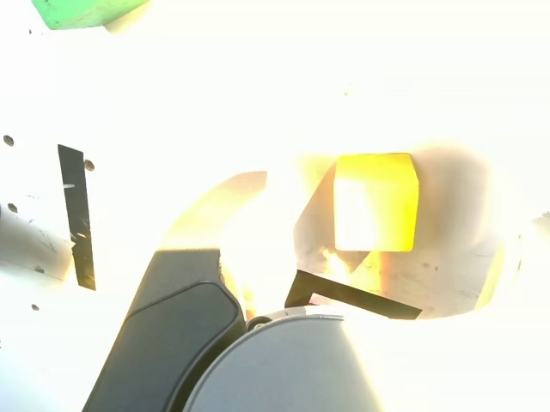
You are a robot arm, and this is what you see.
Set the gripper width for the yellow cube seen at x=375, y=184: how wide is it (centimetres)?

3.9cm

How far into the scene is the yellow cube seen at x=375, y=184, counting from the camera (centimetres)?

16.1cm

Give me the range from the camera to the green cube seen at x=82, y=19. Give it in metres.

0.156m

